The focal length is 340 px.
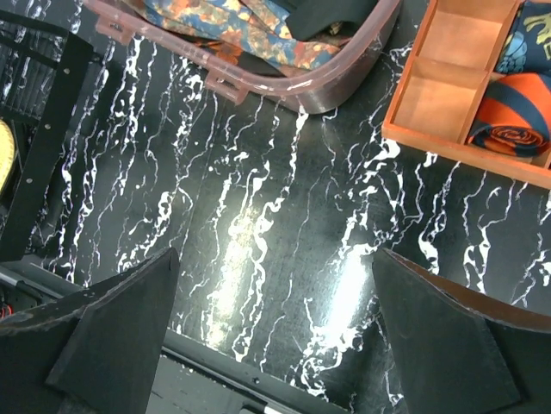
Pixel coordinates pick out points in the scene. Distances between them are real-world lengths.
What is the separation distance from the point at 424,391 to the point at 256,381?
0.432 m

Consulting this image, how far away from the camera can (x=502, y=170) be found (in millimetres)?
381

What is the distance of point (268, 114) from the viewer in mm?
492

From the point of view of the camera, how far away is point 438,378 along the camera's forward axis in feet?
0.293

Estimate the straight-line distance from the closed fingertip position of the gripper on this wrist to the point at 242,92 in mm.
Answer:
246

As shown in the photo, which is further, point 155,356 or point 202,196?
point 202,196

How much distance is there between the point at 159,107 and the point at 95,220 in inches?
8.79

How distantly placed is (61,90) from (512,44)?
2.080 ft

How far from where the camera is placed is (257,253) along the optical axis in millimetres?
486

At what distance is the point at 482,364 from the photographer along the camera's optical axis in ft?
0.230

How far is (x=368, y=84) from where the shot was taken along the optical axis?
453 millimetres

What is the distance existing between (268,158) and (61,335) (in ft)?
1.420

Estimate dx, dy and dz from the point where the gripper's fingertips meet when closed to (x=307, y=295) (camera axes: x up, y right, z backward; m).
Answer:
(-0.096, 0.041, -0.312)

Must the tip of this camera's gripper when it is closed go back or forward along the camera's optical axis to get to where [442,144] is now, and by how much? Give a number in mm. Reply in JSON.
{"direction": "forward", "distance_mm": 231}

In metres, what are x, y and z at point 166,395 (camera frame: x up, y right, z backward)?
(-0.284, -0.173, -0.514)

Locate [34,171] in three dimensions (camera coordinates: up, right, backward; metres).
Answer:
(0.066, -0.406, -0.555)

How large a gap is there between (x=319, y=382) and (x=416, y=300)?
0.402 m

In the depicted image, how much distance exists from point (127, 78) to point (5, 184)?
276 mm

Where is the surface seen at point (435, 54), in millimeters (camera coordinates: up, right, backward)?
(197, 198, -423)

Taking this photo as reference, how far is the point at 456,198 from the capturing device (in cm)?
41.3

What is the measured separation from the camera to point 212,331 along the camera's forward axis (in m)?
0.501

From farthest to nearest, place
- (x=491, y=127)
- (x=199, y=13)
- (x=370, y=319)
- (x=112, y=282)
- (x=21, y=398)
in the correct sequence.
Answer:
(x=199, y=13)
(x=370, y=319)
(x=491, y=127)
(x=112, y=282)
(x=21, y=398)

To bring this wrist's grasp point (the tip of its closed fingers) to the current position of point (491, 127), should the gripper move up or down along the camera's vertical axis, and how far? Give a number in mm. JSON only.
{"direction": "up", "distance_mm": 106}

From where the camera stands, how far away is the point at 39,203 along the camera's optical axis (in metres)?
0.585

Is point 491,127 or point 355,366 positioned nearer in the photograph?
point 491,127

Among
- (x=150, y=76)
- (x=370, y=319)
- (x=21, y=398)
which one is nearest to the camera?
(x=21, y=398)

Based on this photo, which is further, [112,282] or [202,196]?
[202,196]
